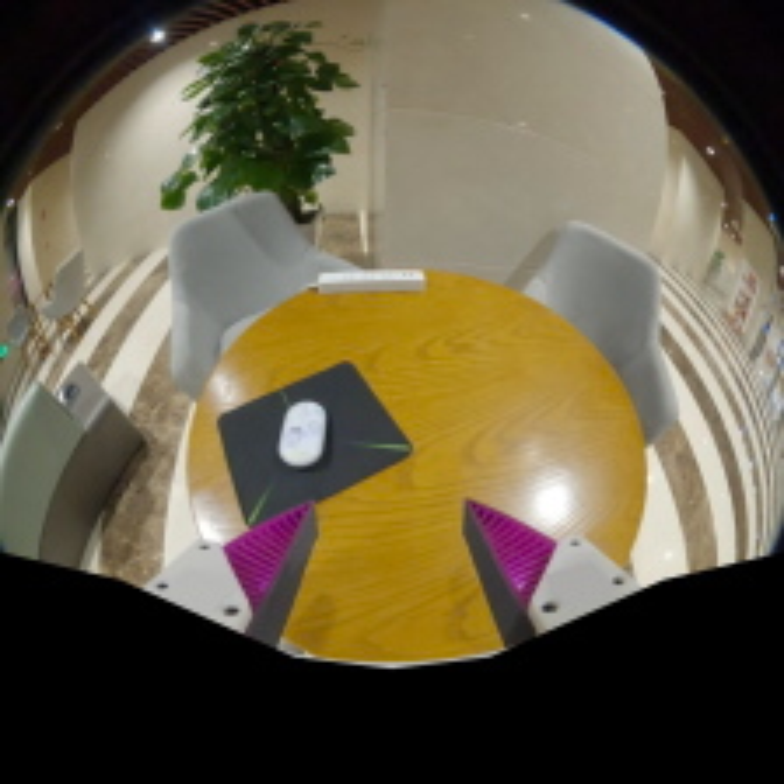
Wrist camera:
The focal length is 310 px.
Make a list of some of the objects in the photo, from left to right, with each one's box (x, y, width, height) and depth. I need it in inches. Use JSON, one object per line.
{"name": "gray chair", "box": [168, 192, 189, 207], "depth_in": 38.7}
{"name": "black mouse pad", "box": [217, 364, 196, 161], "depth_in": 16.5}
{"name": "white computer mouse", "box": [280, 402, 46, 67], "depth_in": 16.0}
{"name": "white power strip", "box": [318, 270, 109, 24], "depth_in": 25.5}
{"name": "gray chair", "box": [525, 220, 154, 224], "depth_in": 37.0}

